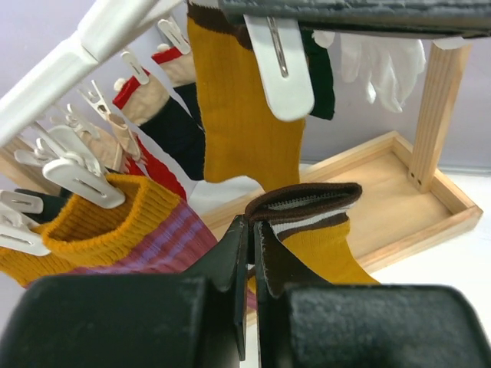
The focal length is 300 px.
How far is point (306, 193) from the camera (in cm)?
14.7
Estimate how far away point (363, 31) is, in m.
0.09
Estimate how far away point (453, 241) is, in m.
0.51
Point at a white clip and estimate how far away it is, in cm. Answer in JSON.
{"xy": [275, 37], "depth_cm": 9.2}
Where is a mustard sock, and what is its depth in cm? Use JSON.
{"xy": [308, 218], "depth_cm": 15.2}
